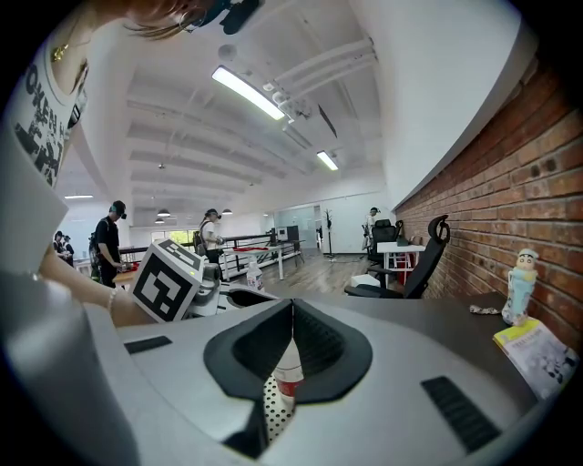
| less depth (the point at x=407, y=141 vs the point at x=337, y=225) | the point at x=407, y=141 |
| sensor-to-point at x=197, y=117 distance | 1.90m |
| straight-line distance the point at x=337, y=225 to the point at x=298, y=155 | 2.79m |
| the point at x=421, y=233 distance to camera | 1.44m |
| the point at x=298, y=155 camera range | 4.10m |
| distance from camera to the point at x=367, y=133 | 2.53m |
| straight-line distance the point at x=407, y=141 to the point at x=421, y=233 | 1.17m |
